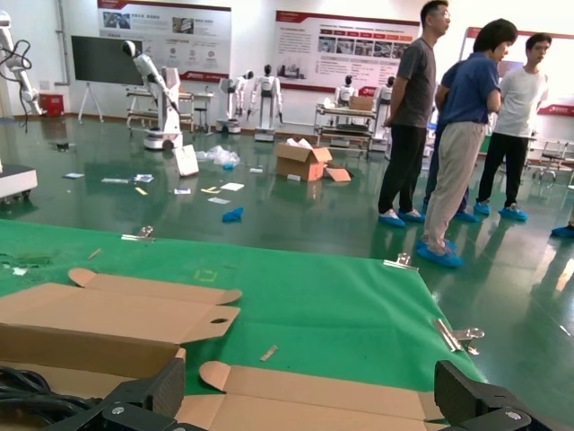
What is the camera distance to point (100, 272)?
648 millimetres

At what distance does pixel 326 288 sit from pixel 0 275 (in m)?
0.576

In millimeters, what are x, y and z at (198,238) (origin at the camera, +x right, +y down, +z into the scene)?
(-676, 153, 2637)

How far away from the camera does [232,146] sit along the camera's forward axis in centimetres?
589.0

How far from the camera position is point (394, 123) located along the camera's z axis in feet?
8.517

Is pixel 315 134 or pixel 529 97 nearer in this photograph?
pixel 529 97

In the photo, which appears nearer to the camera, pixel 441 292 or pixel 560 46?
pixel 441 292

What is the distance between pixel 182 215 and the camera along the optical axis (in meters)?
2.990

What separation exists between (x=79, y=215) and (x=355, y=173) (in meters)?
3.528

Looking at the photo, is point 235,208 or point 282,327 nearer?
point 282,327

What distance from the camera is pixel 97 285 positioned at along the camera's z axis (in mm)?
600

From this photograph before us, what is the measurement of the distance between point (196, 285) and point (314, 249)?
81.05 inches

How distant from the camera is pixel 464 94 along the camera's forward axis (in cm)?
217.3

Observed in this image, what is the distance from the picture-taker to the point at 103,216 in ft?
9.377

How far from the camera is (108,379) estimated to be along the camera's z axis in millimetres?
416

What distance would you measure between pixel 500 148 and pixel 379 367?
138.09 inches

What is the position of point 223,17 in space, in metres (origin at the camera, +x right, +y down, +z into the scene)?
(-1.109, -3.409, 5.935)

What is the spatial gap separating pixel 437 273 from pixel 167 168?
11.055 feet

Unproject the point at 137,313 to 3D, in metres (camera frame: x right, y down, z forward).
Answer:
(-0.212, 0.135, 0.491)

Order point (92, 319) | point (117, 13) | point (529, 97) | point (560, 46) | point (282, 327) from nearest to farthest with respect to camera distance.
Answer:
1. point (92, 319)
2. point (282, 327)
3. point (529, 97)
4. point (560, 46)
5. point (117, 13)

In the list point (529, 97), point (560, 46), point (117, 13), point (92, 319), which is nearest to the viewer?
point (92, 319)

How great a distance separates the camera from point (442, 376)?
0.149m

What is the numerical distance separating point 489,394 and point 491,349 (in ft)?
6.225
